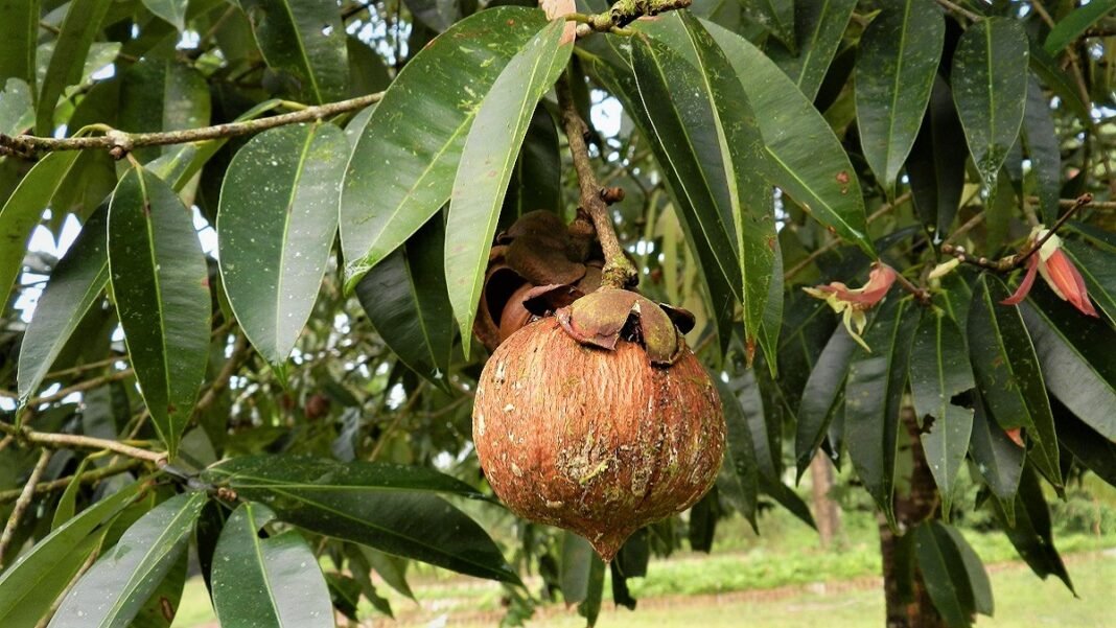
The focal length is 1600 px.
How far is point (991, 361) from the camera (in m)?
0.858
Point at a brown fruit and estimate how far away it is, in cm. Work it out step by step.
Pixel: (598, 419)
Edge pixels: (478, 393), (723, 448)
Size in the image = √((723 - 478)² + (448 - 393)²) = 251 px
Physical size ≈ 9.8 cm
Depth = focal length × physical size / size in the image = 1600 × 9.8 / 251 = 62.5 cm
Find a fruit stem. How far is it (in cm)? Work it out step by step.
Pixel: (593, 192)
Edge pixels: (559, 78), (622, 285)
Size in the image = √((622 - 559)² + (285 - 78)²) = 216 px
Physical size ≈ 9.0 cm
Depth = focal length × physical size / size in the image = 1600 × 9.0 / 216 = 66.7 cm
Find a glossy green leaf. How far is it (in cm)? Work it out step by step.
Pixel: (712, 156)
Edge pixels: (666, 18), (752, 346)
Size in the image = √((752 - 666)² + (346 - 18)²) = 339 px
Physical size ≈ 13.8 cm
Depth = focal length × physical size / size in the image = 1600 × 13.8 / 339 = 65.1 cm
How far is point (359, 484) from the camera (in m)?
0.806
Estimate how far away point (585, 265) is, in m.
0.709
